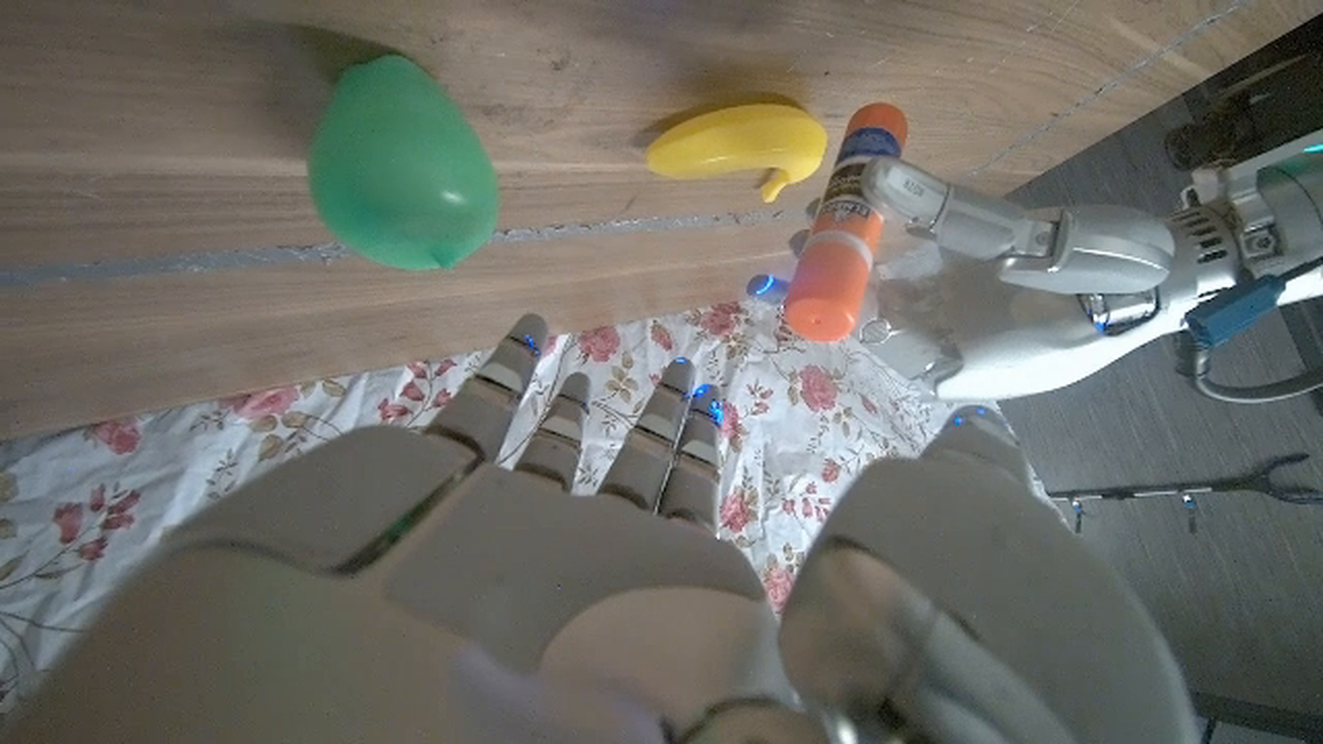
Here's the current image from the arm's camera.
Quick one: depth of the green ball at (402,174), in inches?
Maybe 6.9 in.
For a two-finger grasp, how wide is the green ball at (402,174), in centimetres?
6.5 cm, roughly.
